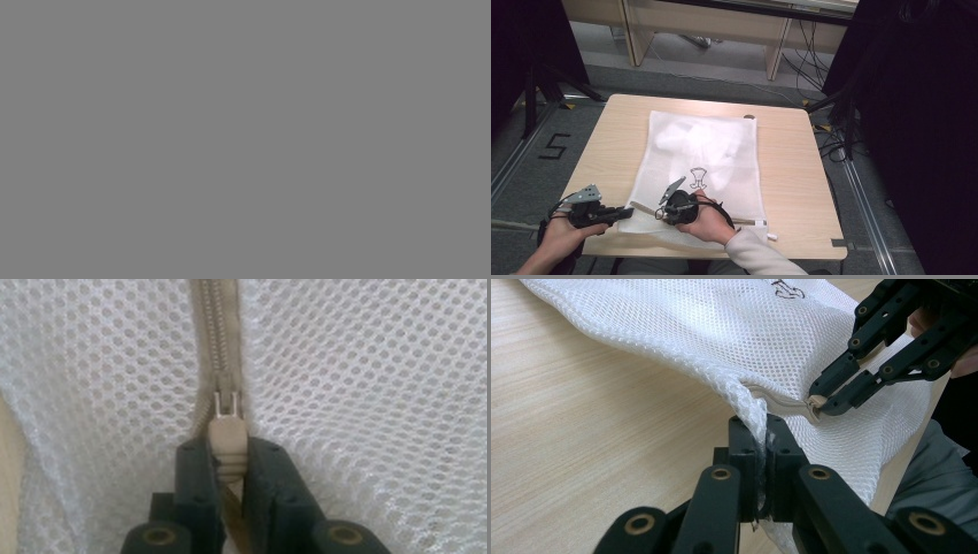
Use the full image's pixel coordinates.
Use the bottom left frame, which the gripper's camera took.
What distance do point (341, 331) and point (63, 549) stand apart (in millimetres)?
100

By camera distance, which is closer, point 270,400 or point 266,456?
point 266,456

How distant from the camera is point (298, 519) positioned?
75 millimetres

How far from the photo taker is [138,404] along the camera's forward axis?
10.5 centimetres

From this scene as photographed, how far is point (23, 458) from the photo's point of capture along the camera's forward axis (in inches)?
5.16

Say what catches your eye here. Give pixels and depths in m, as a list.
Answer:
- beige zipper [216,304]: 0.110 m

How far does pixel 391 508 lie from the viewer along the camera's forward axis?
104 millimetres

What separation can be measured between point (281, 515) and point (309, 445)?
4.3 cm

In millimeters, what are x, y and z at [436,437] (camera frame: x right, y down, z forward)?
(54, 6, 122)

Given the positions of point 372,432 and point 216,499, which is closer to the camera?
point 216,499

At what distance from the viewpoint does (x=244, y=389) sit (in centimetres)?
11.3

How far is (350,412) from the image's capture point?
0.124 metres

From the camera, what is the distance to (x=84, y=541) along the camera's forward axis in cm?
9.0

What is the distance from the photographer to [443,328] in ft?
0.443

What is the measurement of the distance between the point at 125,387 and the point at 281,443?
45 millimetres

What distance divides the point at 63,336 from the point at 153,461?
0.040 meters

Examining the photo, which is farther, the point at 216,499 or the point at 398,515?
the point at 398,515

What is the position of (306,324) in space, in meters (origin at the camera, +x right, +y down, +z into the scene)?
(0.018, -0.027, 0.125)
